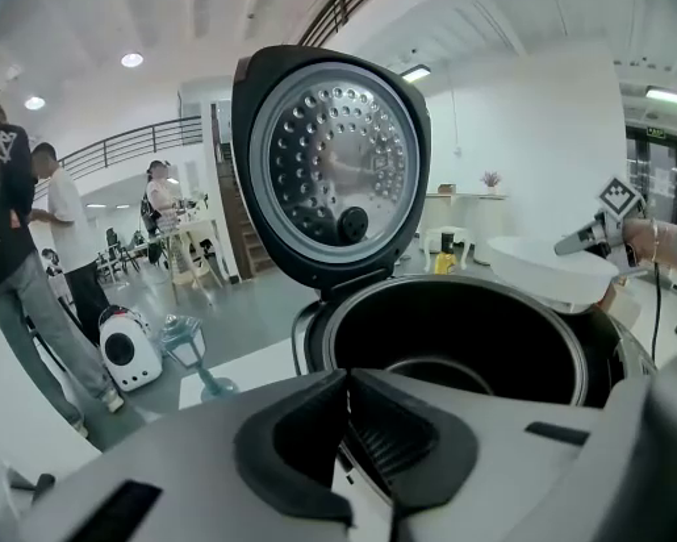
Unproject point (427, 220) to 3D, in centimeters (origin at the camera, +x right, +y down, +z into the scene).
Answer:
(114.5, -65.6, 236.9)

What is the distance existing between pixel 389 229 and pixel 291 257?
0.509ft

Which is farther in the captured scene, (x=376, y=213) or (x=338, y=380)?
(x=376, y=213)

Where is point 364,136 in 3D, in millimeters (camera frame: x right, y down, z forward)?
(30, -160, 208)

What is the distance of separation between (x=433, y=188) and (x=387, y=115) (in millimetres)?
2835

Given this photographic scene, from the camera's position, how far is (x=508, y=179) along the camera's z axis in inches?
65.47

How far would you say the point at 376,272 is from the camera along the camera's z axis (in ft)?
0.931

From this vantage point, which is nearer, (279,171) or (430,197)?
(279,171)

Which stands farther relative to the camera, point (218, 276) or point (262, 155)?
point (218, 276)

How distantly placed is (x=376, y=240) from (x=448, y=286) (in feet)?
0.386

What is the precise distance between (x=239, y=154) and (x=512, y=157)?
8.712 feet

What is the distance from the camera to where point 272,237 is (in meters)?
0.183

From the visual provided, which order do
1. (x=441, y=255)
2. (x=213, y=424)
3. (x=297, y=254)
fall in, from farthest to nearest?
(x=441, y=255), (x=297, y=254), (x=213, y=424)

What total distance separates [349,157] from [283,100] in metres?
0.093

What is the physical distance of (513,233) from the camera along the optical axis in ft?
5.883

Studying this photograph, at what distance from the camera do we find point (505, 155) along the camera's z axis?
62.77 inches

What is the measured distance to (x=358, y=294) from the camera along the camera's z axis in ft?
0.744

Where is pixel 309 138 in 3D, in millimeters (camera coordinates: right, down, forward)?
(-30, -133, 178)

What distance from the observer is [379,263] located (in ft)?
0.920

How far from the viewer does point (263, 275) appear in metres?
2.382

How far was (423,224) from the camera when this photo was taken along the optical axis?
2.416m

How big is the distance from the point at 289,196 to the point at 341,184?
0.209 ft

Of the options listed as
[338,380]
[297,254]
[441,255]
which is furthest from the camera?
[441,255]
